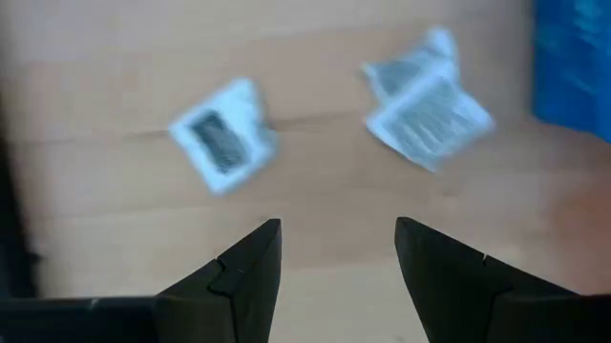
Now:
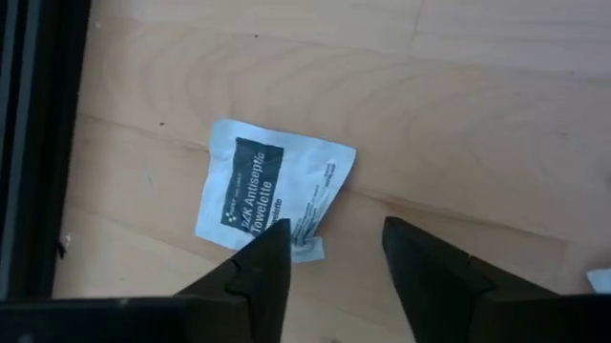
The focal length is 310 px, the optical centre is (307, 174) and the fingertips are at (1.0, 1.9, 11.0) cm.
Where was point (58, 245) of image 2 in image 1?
[30, 255]
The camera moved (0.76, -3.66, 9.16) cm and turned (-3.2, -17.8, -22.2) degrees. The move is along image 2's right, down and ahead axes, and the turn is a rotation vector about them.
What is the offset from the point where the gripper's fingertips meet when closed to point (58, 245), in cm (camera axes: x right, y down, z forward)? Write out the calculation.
In image 1: (30, 255)
Lens distortion: small
With the camera's turn undone = (30, 255) rotated by (3.2, 17.8, 22.2) degrees = (164, 151)
Disparity in x = 164 - 58 = 106 px
Pixels from centre = 164 - 307 = -143 px
Depth = (focal length × move right - pixels from centre × move ahead) / disparity = (310 × 0.76 - (-143) × 9.16) / 106 = (235.6 - (-1309.88)) / 106 = 1545.48 / 106 = 14.6 cm
Right of the camera ≈ -11.9 cm
Down from the camera ≈ 3.4 cm
Offset = (right, down, depth) - fingertips = (-11.9, 3.4, 14.6) - (1.0, 1.9, 11.0) = (-12.9, 1.5, 3.6) cm
Would the fingertips close on that exact spot? no
